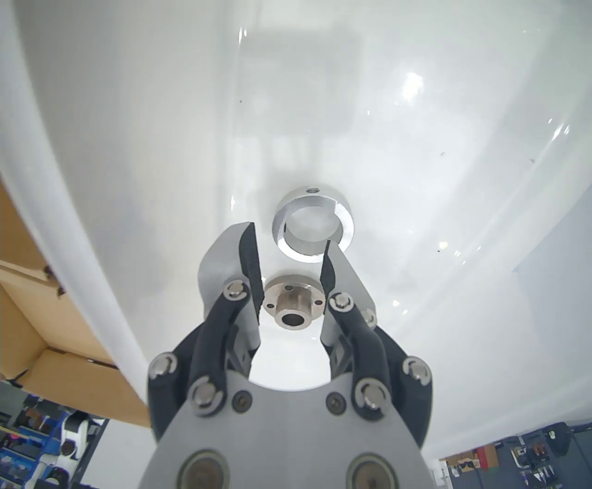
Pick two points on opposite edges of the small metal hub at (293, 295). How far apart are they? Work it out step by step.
Physical size ≈ 4.8 cm
Edge pixels: (293, 273), (293, 330)
Size in pixels = 330 - 273 = 57 px
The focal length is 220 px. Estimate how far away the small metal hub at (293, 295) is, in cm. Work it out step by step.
Depth = focal length × physical size / size in pixels = 220 × 4.8 / 57 = 18.5 cm
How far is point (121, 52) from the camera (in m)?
0.098
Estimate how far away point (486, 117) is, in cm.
10.4
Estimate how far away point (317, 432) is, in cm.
5.1
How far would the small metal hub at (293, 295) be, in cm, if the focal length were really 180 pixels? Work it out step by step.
Depth = focal length × physical size / size in pixels = 180 × 4.8 / 57 = 15.2 cm
